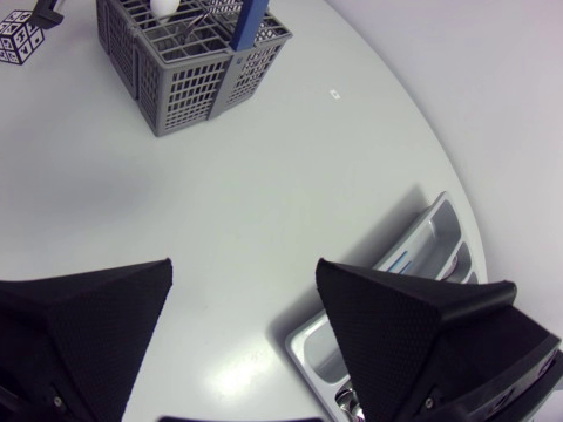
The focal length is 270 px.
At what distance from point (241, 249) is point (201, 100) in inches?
6.34

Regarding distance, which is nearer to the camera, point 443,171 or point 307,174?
point 307,174

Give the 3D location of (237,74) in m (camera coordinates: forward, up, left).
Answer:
(0.236, 0.135, 0.041)

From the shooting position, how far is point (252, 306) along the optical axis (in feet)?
0.87

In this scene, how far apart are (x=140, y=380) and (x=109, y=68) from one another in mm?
371

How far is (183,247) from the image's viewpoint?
25.1cm

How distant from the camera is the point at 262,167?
12.38 inches

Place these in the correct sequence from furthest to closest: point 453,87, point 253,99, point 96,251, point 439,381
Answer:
point 453,87, point 253,99, point 96,251, point 439,381

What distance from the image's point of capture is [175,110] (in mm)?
233

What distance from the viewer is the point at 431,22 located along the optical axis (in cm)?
41.0

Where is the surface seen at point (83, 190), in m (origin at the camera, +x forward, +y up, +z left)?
(0.216, 0.019, 0.199)

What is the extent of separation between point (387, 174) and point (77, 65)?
19.49 inches

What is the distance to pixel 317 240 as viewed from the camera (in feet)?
1.05

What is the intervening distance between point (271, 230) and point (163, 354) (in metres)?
0.18

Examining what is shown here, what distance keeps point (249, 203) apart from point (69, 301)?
25.5 cm

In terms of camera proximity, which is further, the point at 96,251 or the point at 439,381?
the point at 96,251

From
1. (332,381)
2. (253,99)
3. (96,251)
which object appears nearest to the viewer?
(96,251)

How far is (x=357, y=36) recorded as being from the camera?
1.749ft

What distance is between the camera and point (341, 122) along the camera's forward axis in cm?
40.1

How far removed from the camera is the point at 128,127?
0.831 ft

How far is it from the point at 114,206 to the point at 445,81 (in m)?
0.67

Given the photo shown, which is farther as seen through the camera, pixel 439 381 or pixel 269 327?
pixel 269 327

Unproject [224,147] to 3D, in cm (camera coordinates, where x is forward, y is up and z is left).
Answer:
(30.0, 7.5, 6.6)
